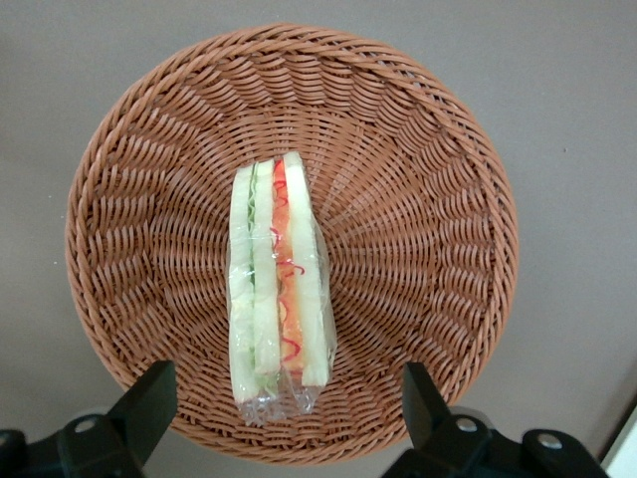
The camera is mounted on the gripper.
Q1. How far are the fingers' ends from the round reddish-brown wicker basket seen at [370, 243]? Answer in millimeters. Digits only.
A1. 141

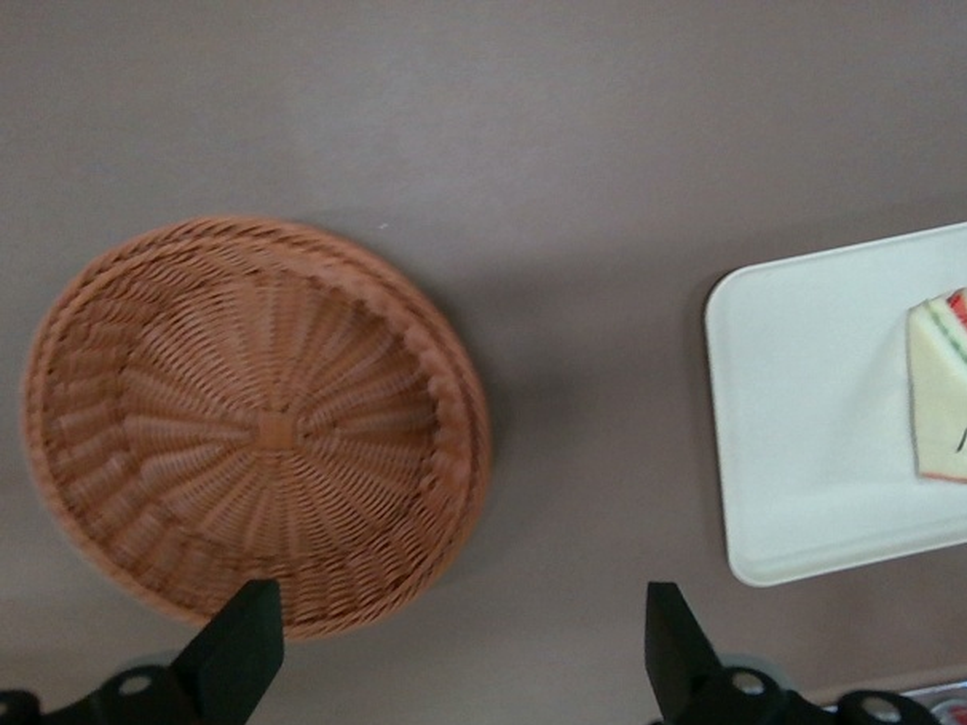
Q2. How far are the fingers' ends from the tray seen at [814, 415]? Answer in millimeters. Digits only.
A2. 400

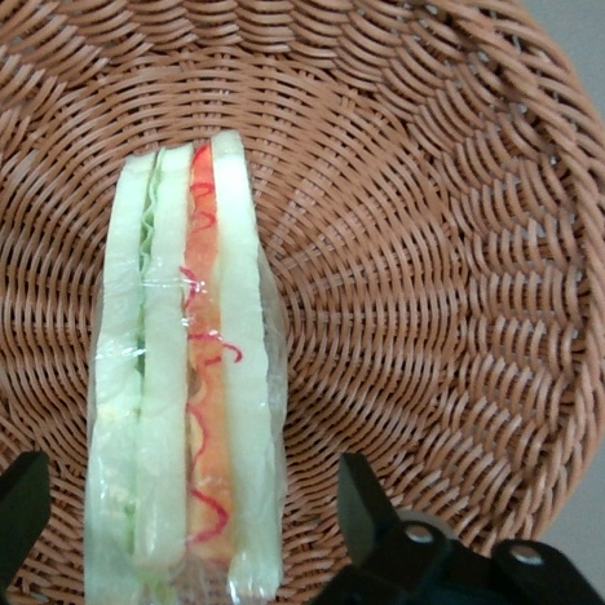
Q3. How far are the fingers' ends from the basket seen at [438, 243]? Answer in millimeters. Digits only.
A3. 132

